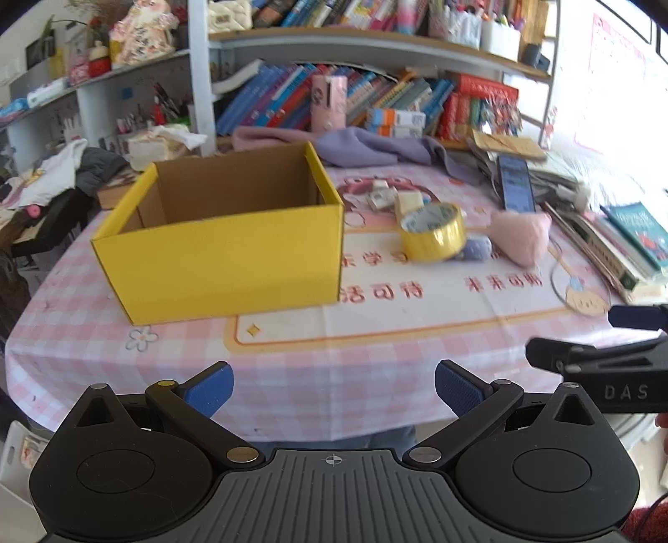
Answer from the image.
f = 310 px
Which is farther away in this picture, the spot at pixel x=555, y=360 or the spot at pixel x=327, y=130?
The spot at pixel x=327, y=130 is more distant.
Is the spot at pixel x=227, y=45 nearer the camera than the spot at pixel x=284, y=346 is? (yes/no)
No
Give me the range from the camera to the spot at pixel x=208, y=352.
Depth: 28.3 centimeters.
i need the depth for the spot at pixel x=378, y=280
The camera is 37.1 centimeters from the spot at pixel x=378, y=280.
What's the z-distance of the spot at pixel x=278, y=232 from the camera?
Roughly 26.3 centimeters from the viewpoint.
